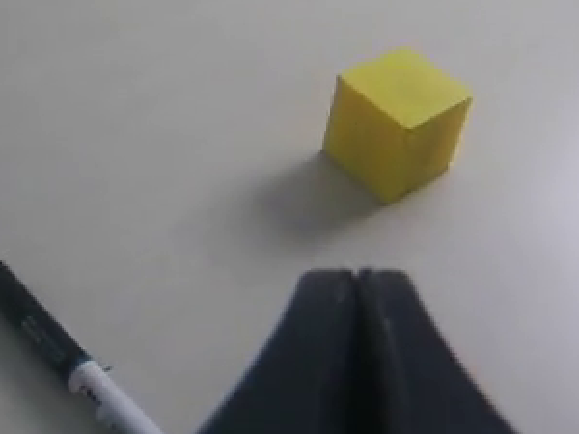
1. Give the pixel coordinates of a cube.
(x=396, y=122)
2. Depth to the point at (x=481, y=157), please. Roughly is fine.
Approx. 60 cm.
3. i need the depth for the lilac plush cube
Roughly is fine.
Not visible.
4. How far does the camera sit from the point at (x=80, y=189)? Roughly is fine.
Approx. 54 cm.
